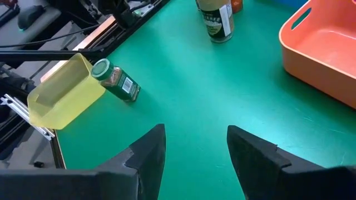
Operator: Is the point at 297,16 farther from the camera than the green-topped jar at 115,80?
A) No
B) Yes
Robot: A)
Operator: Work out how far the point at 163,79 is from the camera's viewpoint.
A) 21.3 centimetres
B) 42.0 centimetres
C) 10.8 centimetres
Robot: B)
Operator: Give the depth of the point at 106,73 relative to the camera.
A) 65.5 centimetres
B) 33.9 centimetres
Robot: B)
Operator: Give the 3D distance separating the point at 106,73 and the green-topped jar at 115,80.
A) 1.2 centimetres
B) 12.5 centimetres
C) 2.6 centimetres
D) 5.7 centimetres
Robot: C)
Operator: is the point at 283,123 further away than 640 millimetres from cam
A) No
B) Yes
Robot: A)
